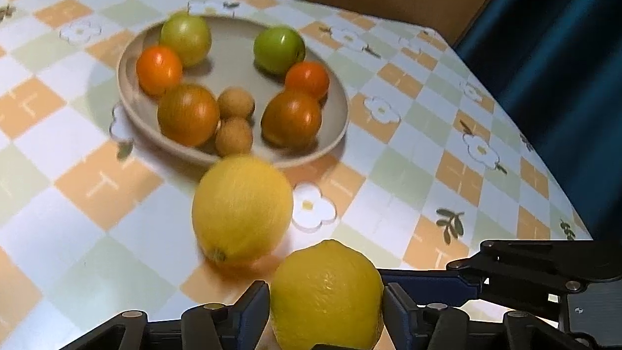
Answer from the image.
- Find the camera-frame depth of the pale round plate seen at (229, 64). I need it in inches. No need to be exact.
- Roughly 13 in from the viewpoint.
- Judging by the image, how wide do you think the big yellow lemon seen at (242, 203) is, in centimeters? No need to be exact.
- 6 cm or so.
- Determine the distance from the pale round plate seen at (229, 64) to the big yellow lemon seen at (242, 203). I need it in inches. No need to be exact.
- Roughly 7 in in a straight line.
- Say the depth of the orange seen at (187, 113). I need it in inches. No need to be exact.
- It's roughly 9 in from the lens.
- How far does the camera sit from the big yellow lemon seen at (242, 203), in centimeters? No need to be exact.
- It's 19 cm away.
